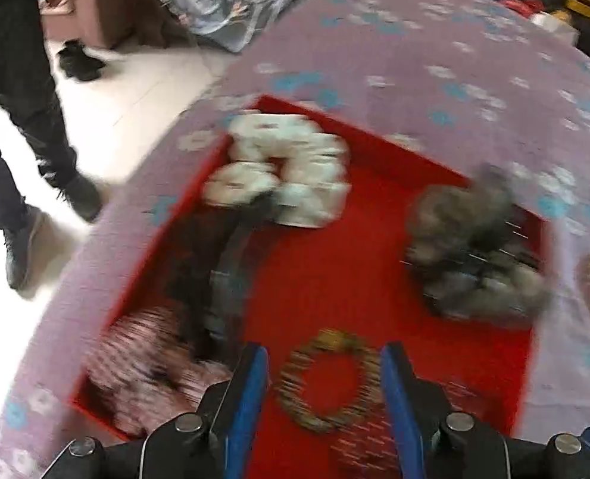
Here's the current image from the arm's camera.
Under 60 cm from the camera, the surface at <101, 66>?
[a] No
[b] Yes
a
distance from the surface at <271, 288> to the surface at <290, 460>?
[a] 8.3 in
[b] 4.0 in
b
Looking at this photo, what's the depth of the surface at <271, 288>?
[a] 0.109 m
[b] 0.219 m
b
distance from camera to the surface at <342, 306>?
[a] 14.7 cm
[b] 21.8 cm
b
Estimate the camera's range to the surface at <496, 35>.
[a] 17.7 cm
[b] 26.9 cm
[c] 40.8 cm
c
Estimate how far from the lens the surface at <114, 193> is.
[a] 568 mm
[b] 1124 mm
b
